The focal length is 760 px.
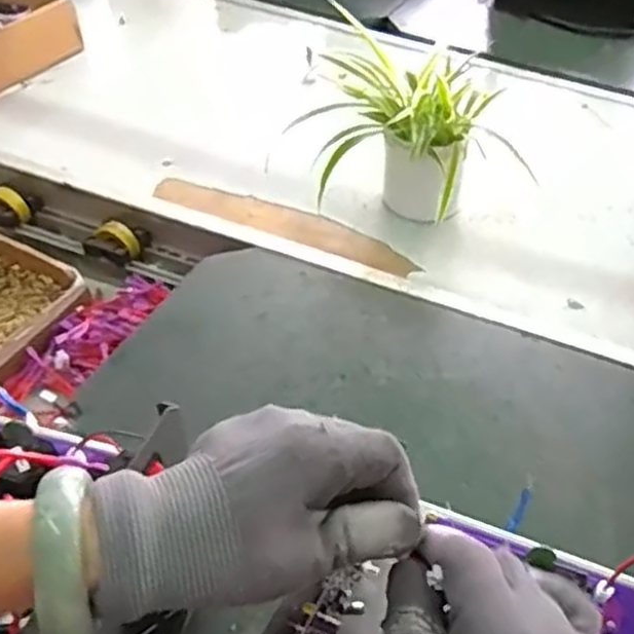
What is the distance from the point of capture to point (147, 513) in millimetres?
290

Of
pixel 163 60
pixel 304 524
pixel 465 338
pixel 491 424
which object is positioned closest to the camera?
pixel 304 524

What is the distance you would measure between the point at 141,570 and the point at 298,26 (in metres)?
1.237

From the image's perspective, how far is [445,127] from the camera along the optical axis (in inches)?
32.12

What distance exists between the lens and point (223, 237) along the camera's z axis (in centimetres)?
88.1

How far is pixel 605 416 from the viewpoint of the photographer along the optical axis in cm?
67.0

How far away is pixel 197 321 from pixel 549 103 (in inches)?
23.08

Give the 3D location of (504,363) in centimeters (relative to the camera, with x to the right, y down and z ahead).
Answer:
(18.0, 4.4, 70.8)

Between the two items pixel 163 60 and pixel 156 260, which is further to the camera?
pixel 163 60

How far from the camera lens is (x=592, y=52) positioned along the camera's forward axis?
1.204 meters

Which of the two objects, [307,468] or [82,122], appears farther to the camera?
[82,122]

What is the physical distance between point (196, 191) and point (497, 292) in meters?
0.384

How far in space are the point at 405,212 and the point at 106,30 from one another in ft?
2.457

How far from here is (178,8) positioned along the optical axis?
4.564ft

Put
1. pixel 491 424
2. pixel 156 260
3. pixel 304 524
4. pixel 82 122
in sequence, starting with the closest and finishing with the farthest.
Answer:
pixel 304 524 → pixel 491 424 → pixel 156 260 → pixel 82 122

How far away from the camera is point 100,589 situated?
28.2cm

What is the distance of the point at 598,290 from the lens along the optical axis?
2.584ft

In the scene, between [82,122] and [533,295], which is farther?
[82,122]

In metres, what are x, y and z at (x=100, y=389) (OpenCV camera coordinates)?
(-0.188, 0.067, 0.703)

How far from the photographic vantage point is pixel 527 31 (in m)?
1.260

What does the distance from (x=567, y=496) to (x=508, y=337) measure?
194 mm

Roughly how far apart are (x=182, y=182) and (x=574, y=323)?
1.615ft

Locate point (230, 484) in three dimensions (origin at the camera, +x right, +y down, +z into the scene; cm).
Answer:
(-3.2, 6.4, 29.2)
